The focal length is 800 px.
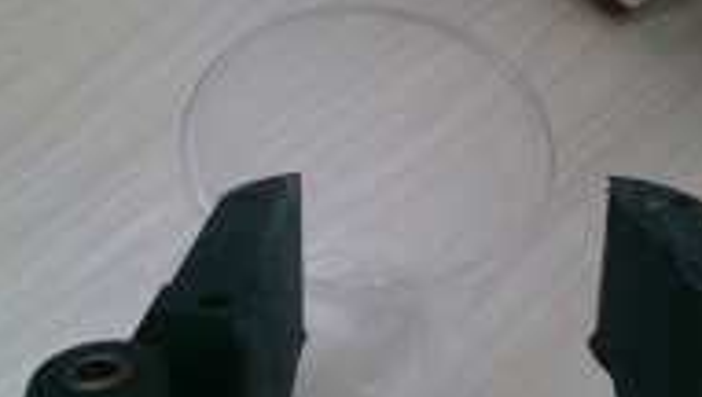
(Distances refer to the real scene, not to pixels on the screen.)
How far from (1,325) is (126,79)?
0.314 ft

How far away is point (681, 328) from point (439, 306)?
0.504 ft

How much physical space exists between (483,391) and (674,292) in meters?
0.14

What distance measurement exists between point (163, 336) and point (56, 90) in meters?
0.22

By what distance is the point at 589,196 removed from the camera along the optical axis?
0.854 ft

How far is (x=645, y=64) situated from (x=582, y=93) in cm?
3.1

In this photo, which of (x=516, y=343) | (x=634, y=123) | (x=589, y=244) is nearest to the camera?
(x=516, y=343)

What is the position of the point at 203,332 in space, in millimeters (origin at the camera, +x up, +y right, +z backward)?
(-13, -14, -76)

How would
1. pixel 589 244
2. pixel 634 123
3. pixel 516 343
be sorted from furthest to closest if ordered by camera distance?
pixel 634 123 → pixel 589 244 → pixel 516 343

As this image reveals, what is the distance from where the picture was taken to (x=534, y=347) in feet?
0.75

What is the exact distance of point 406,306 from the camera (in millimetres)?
235

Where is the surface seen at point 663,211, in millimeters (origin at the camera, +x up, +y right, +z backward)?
(-2, 37, -94)

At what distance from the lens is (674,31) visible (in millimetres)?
307

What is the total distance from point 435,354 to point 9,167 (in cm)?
14.7

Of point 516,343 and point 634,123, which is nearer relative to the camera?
point 516,343

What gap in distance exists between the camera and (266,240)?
91 mm

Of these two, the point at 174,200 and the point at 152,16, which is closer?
the point at 174,200

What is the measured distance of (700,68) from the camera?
29.6 cm

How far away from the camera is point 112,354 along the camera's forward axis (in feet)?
0.24

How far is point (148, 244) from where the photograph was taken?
244mm

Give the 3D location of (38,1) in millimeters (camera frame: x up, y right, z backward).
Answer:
(73, -115, -301)

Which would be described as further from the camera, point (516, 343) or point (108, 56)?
point (108, 56)

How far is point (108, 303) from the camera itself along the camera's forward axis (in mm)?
233
